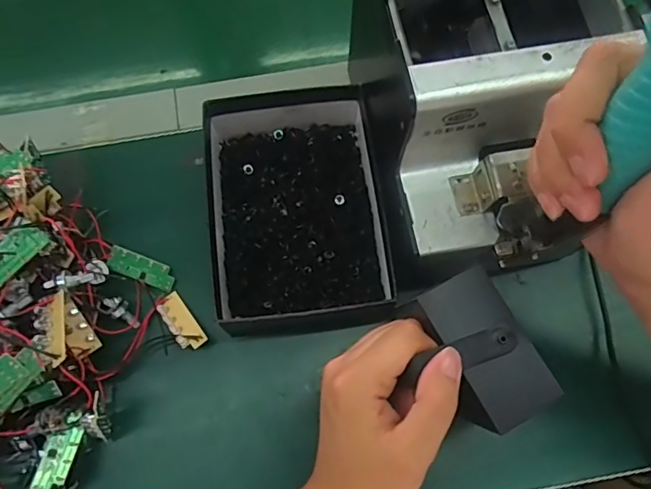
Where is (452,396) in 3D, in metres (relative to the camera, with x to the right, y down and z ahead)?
(0.062, 0.074, 0.252)

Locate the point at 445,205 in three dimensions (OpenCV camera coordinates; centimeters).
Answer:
(7.0, -2.3, 30.4)

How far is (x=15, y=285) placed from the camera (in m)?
0.31

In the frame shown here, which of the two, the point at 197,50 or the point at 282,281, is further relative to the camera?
the point at 197,50

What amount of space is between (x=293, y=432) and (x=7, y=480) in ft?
0.60

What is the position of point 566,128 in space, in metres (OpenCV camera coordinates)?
(0.091, -0.044, 0.199)

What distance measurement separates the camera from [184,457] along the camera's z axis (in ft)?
1.11

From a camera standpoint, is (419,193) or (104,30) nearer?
(419,193)

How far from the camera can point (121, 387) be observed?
0.34 metres

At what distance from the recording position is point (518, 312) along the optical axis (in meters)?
0.37

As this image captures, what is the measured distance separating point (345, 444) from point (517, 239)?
0.497 feet

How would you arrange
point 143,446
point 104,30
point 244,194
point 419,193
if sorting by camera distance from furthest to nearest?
point 104,30 → point 244,194 → point 143,446 → point 419,193

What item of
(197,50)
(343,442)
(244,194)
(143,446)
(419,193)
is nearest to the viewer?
(343,442)

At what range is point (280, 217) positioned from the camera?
37.6cm

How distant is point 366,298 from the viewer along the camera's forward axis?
351 mm

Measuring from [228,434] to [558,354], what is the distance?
0.23m

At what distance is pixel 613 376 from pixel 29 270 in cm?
39.3

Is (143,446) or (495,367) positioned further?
(143,446)

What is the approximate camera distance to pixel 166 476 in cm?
33.3

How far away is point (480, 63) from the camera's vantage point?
0.843ft

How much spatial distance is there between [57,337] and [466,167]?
25.9 centimetres

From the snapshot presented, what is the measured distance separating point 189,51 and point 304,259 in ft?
2.38

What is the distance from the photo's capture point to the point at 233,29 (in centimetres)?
93.0
